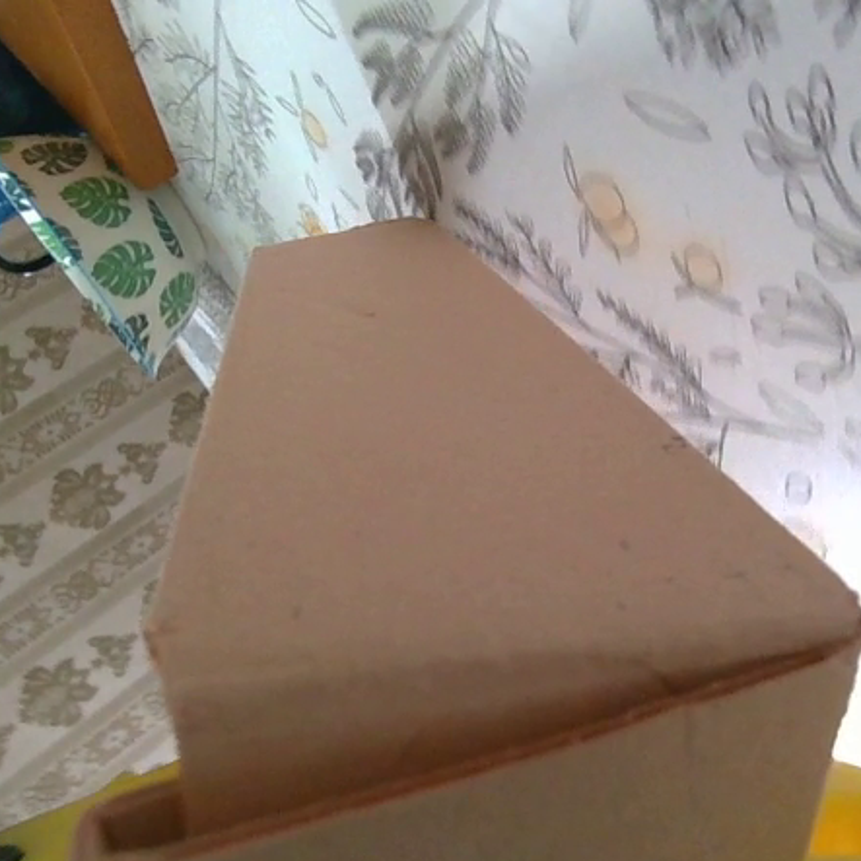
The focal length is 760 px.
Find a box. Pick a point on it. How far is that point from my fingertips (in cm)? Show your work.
Where the fingertips would meet: pixel (499, 754), depth ~ 9.3 cm
Box: pixel (484, 642), depth ~ 4.9 cm
Forward = object depth - fingertip depth = 4.9 - 9.3 = -4.4 cm
Right of the fingertips ~ -0.1 cm
Down from the fingertips ~ -2.4 cm
Straight-line distance = sqrt(forward**2 + right**2 + down**2) = sqrt((-4.4)**2 + (-0.1)**2 + (-2.4)**2) = 5.0 cm
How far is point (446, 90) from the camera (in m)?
0.14
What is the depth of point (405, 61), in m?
0.14
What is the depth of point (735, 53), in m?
0.09
